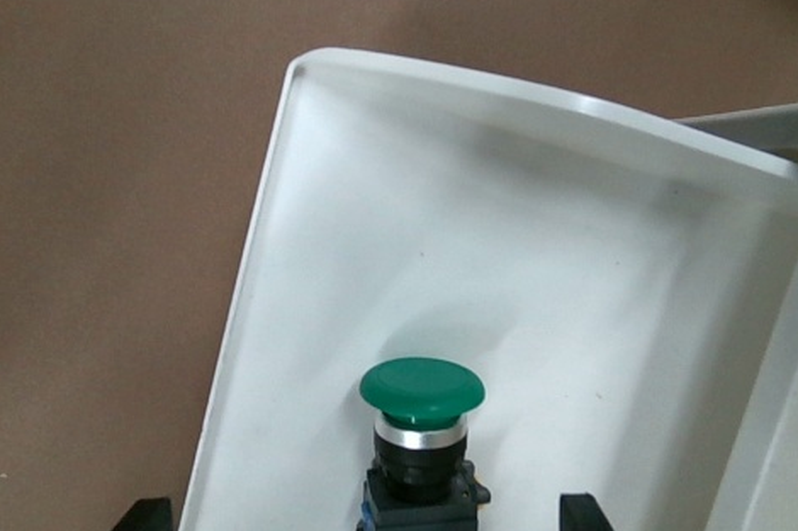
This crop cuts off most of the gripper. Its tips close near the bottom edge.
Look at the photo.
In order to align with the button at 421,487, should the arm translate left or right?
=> right
